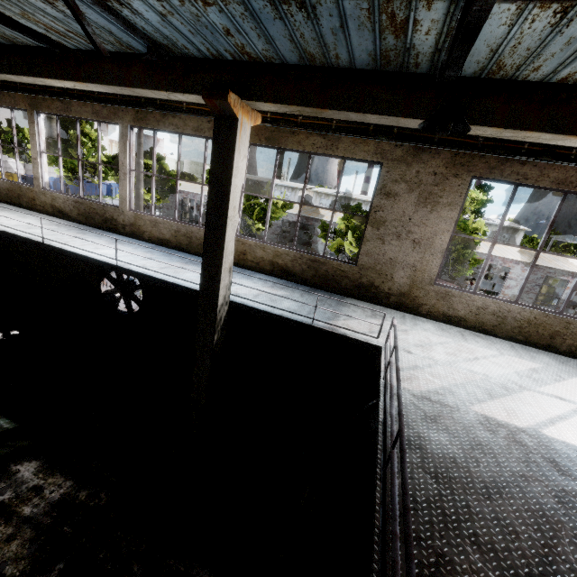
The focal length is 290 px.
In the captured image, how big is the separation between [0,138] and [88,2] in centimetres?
5899

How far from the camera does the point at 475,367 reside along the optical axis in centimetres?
546

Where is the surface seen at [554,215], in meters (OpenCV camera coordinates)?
(5.81, -1.58, 6.29)

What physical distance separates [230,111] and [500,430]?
242 inches

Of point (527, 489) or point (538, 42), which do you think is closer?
point (527, 489)

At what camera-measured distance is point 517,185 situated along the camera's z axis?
6363 millimetres

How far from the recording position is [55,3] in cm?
645

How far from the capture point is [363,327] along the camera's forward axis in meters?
6.30

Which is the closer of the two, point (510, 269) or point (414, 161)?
point (414, 161)

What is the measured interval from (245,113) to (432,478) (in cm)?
579

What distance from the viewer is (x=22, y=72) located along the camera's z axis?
5.98 m

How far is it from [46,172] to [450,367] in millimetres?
14512

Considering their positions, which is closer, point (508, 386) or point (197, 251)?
point (508, 386)

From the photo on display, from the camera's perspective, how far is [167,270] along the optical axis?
24.6 feet

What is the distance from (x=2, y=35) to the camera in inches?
355

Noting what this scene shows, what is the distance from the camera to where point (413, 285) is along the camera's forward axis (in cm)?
750

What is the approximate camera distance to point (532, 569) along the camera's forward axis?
230 centimetres

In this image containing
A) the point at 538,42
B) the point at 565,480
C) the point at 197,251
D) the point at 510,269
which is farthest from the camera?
the point at 510,269

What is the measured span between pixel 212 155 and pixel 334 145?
354 centimetres

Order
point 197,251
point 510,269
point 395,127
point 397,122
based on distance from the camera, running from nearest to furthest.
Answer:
point 397,122, point 395,127, point 197,251, point 510,269

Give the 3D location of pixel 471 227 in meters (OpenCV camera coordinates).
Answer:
(13.10, -4.37, 20.70)

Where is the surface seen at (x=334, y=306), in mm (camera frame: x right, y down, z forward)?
(1145, 442, 7254)

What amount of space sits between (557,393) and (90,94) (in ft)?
46.2
